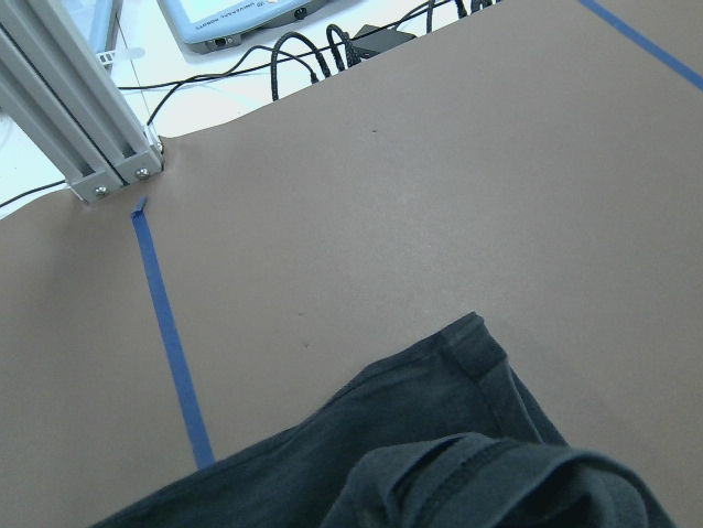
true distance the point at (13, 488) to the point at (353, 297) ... 8.6 inches
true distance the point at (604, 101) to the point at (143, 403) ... 14.5 inches
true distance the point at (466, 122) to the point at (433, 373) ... 7.7 inches
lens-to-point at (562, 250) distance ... 12.0 inches
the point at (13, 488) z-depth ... 11.1 inches
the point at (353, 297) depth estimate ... 12.3 inches
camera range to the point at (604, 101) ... 14.3 inches
